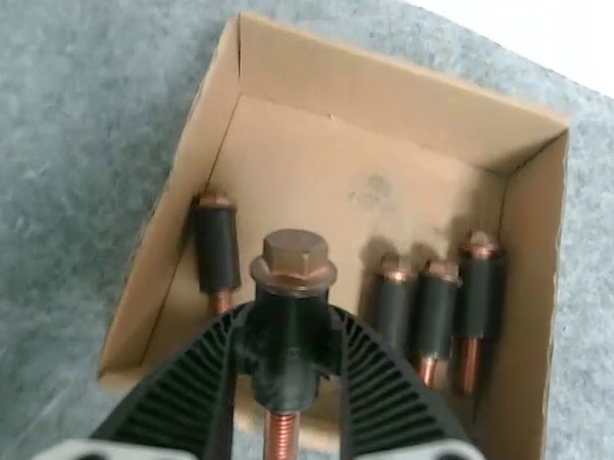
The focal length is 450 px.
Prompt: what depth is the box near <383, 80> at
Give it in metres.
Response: About 0.199 metres

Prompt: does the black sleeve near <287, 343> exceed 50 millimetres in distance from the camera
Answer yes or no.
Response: Yes

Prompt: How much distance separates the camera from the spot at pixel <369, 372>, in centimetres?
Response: About 9.5 centimetres

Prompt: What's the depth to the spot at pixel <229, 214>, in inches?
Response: About 7.8 inches

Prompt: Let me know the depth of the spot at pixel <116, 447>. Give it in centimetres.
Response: About 7.1 centimetres

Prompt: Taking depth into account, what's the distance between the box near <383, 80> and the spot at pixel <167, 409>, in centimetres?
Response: About 16.5 centimetres

